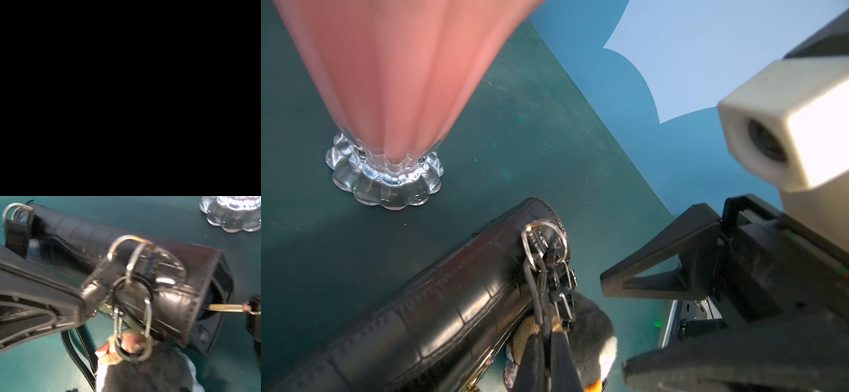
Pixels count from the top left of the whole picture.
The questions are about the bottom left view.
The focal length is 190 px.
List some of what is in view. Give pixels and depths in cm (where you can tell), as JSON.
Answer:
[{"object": "black glossy bag", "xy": [85, 232], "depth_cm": 15.0}, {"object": "silver clip", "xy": [133, 326]}, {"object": "penguin decoration", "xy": [141, 390], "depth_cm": 11.7}]

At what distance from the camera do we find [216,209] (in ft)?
0.76

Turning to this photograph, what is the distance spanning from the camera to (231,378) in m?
0.20

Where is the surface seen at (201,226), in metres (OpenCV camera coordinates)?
(0.088, -0.079, 0.245)

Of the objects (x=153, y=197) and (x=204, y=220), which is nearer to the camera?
(x=204, y=220)

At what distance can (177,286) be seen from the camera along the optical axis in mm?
109

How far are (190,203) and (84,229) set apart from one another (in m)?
0.17

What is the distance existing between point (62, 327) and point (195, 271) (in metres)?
0.08

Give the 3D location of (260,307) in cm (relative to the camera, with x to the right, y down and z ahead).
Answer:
(8.0, 0.8, 12.3)

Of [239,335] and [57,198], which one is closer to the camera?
[239,335]

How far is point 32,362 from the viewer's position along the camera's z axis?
0.29 meters

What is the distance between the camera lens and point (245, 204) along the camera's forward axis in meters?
0.21

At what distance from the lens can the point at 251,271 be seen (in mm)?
213

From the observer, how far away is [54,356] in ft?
0.91

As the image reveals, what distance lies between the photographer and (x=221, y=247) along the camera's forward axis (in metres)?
0.23

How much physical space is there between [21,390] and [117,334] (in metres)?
0.26

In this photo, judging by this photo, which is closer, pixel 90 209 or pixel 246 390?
pixel 246 390
